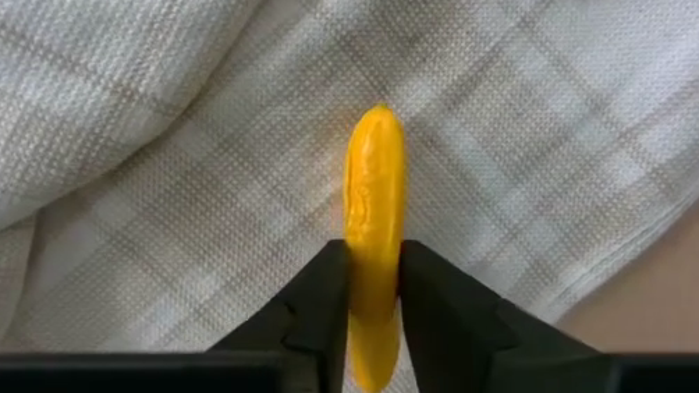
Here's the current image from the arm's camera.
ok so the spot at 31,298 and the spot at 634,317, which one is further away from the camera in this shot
spot at 634,317
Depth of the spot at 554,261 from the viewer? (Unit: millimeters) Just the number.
119
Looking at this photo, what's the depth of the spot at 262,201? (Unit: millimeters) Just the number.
111
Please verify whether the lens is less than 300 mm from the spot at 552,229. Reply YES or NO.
YES
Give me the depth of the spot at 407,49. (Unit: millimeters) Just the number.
109
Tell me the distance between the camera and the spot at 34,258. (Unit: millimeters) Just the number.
99
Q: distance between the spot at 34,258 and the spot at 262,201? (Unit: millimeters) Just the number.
52
